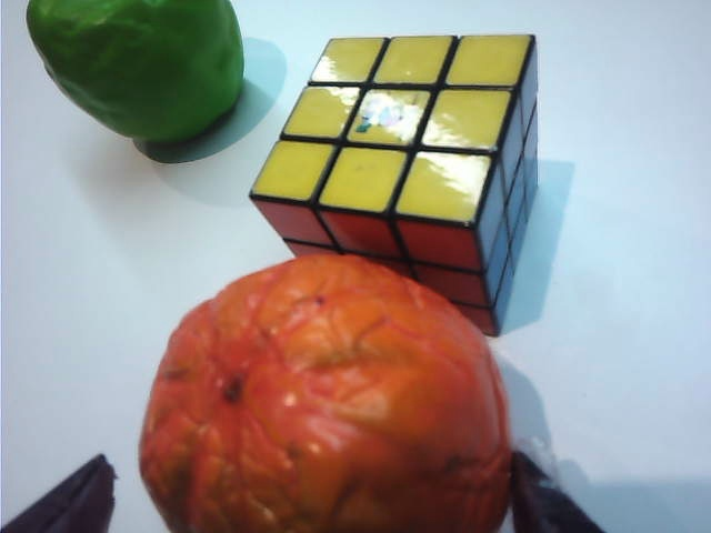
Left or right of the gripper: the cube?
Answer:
Right, I think.
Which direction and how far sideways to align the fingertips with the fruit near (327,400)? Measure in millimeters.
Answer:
4 mm to the right, roughly.
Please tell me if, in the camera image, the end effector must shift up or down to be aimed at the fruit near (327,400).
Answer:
Should be up.
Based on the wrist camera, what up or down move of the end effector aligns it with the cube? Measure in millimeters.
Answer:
42 mm up in the tool frame.
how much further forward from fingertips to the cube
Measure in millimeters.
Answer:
Roughly 46 mm ahead of the tips.
